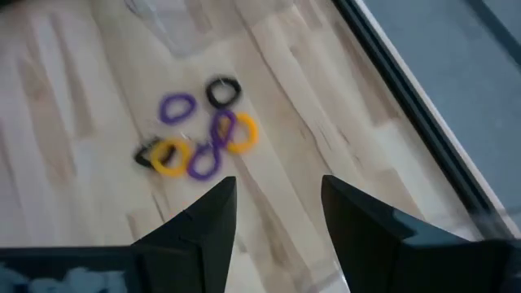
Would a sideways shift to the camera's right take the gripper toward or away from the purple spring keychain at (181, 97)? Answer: away from
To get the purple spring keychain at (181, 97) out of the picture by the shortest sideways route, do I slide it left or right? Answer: left
